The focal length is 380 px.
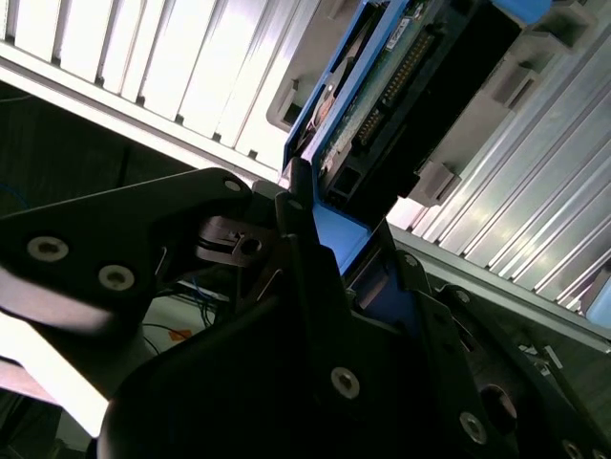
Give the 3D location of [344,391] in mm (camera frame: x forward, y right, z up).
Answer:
(65, 7, -28)

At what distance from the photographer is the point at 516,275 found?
476mm

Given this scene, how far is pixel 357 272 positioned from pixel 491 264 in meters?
0.39

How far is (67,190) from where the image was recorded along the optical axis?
131.9cm

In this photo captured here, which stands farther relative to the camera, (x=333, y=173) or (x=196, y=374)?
(x=333, y=173)

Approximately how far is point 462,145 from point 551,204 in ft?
0.46

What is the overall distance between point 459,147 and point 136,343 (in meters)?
0.38

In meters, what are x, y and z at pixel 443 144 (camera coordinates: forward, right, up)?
(0.381, 0.140, 0.084)

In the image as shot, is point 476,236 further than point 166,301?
No

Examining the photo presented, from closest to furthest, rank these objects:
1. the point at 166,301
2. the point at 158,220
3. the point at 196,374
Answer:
the point at 196,374
the point at 158,220
the point at 166,301

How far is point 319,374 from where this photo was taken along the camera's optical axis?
0.213ft

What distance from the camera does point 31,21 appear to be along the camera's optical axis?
33.2 centimetres

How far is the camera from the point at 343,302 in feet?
0.28

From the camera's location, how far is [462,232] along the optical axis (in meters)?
0.44

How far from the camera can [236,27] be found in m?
0.34

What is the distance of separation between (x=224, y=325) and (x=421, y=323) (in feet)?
0.15

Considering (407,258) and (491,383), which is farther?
(407,258)

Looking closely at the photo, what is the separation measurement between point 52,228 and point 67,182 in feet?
4.80

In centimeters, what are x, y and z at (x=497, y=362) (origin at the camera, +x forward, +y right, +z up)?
(10.2, 5.3, -3.7)

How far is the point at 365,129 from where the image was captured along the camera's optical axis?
0.413 ft

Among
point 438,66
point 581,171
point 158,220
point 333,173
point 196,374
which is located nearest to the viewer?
point 196,374

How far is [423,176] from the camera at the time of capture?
1.316ft

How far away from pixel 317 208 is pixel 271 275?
0.04 metres
